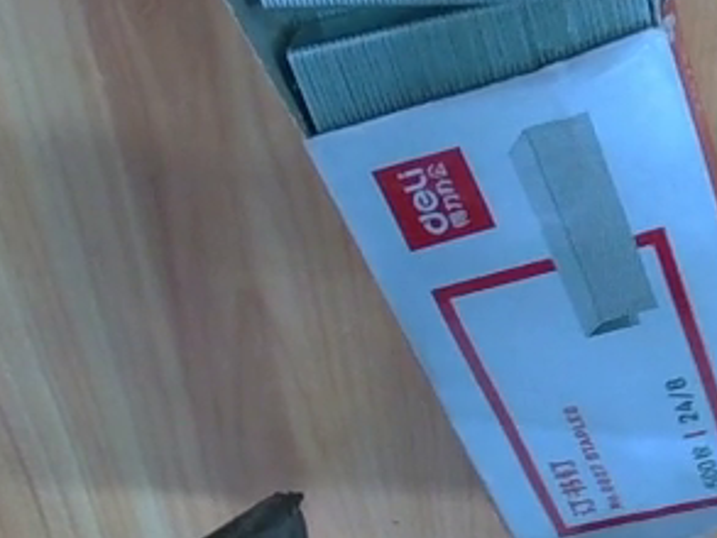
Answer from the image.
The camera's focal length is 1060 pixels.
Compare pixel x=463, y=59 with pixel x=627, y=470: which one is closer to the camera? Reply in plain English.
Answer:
Between pixel x=463, y=59 and pixel x=627, y=470, the one that comes first in depth is pixel x=463, y=59.
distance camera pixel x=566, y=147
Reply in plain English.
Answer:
Pixel x=566, y=147 lies at roughly 0.105 m from the camera.
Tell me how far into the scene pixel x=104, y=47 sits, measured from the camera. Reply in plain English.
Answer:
Seen from the camera, pixel x=104, y=47 lies at a depth of 0.124 m.
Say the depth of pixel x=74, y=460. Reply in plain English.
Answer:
The distance from the camera to pixel x=74, y=460 is 0.162 m.
